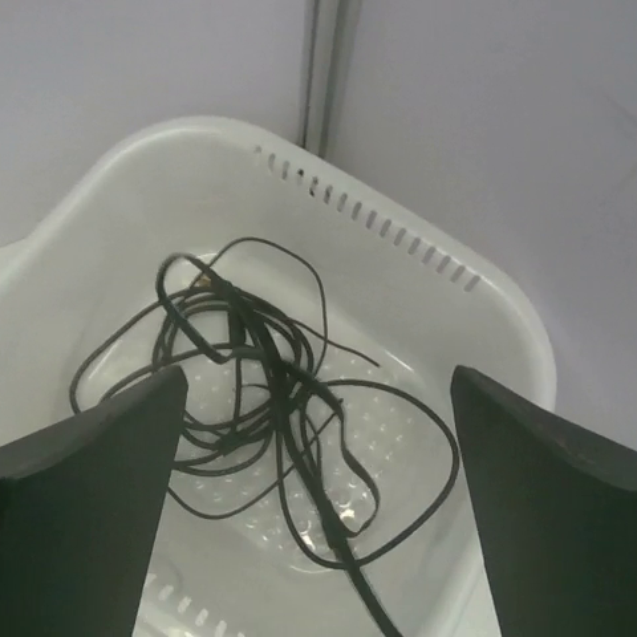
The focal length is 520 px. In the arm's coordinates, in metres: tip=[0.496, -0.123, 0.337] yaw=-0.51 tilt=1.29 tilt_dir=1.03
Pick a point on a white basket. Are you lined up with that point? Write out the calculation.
White basket: at (418, 301)
Spot straight below the gripper: (291, 491)
Error right in the picture ≈ 0.094 m
Error up in the picture ≈ 0.131 m
Picture right, in the arm's axes = (cos(yaw), sin(yaw)) = (cos(-0.51), sin(-0.51)) = (0.873, -0.488)
Picture up, in the arm's axes = (-sin(yaw), cos(yaw)) = (0.488, 0.873)
Move = error right × picture right + error up × picture up = 0.094 × (0.873, -0.488) + 0.131 × (0.488, 0.873) = (0.146, 0.068) m
New position = tip + move = (0.496, -0.123) + (0.146, 0.068) = (0.642, -0.055) m
Length of the move = √(0.146² + 0.068²) = 0.161 m
Lined up (within 0.02 m)? 0.161 ≥ 0.02, so no
